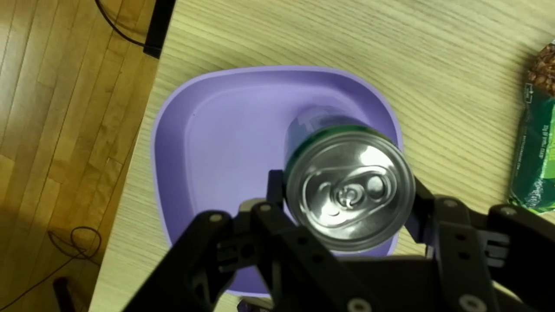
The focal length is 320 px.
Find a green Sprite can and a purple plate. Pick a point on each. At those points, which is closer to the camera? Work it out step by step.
Green Sprite can: pixel (349, 178), depth ~ 13.1 cm
Purple plate: pixel (226, 115), depth ~ 24.9 cm
Comparison: 13.1 < 24.9
Closer to the camera: green Sprite can
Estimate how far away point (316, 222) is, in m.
0.135
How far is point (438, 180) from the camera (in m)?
0.255
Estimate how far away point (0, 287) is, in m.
1.277
